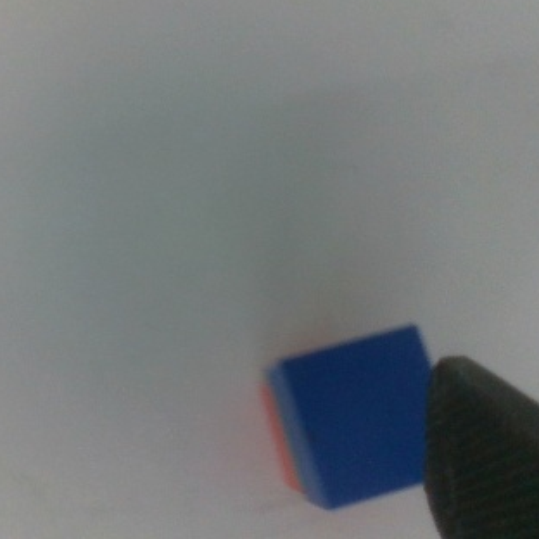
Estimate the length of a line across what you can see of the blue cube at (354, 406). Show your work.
Physical size: about 5.5 cm
Opposite edges: (338, 346), (379, 494)
Size in pixels = sqrt((379 - 338)^2 + (494 - 346)^2) = 154 px
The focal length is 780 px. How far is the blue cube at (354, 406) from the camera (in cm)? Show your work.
Depth = focal length * physical size / size in pixels = 780 * 5.5 / 154 = 27.9 cm
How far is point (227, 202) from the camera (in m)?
0.438
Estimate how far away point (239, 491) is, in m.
0.383
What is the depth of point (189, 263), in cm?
42.4
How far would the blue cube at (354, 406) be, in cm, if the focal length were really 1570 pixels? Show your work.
Depth = focal length * physical size / size in pixels = 1570 * 5.5 / 154 = 56.1 cm
